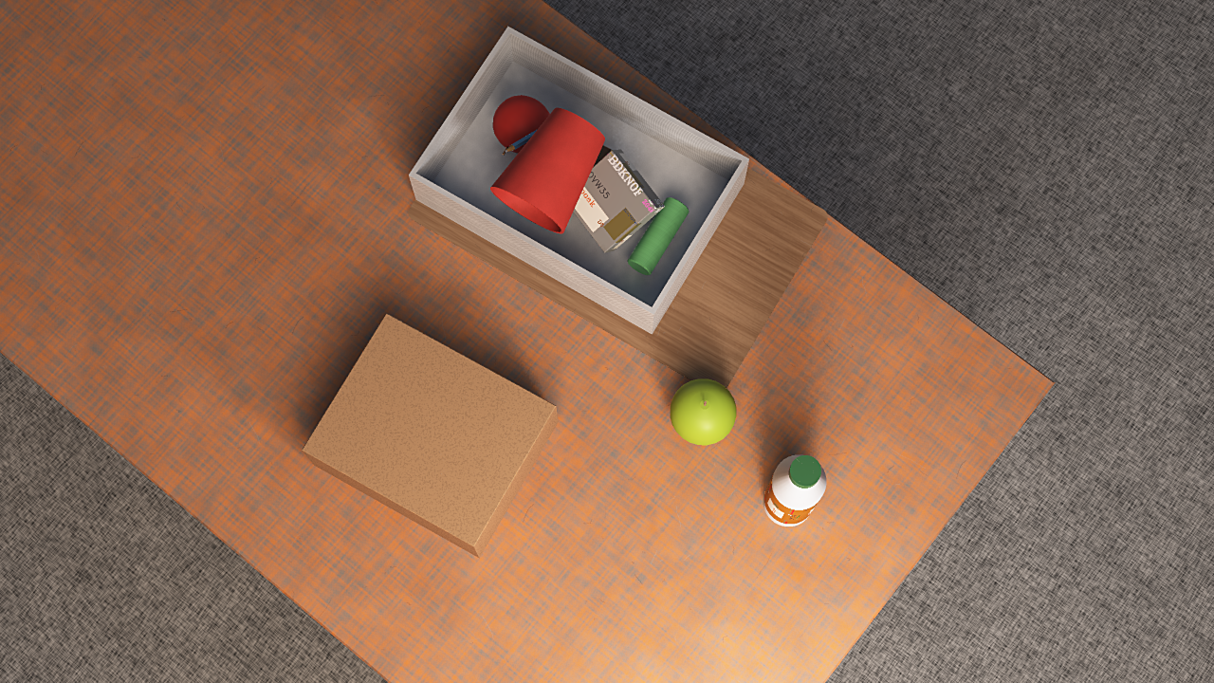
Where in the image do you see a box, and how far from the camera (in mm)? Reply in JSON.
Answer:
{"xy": [432, 434], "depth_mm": 1744}

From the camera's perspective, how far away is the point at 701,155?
187.4cm

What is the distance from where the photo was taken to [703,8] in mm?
2620

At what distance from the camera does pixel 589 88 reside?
188.1cm

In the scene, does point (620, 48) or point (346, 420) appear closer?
point (346, 420)

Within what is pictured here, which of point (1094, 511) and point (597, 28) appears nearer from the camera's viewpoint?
point (1094, 511)

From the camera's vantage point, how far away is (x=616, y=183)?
5.921 feet

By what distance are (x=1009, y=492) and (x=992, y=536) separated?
2.66 inches

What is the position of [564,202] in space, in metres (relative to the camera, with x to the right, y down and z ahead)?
(-0.043, -0.142, 1.766)

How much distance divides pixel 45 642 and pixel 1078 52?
1.723 metres

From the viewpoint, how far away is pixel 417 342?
5.807 ft

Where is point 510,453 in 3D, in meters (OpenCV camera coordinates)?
(-0.097, 0.113, 1.739)

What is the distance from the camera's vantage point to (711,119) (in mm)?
2571

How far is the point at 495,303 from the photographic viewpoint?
1.862m

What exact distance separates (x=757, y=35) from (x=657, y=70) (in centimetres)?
16.2

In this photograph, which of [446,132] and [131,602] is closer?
[446,132]

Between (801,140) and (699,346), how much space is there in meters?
0.799

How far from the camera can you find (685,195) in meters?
1.891
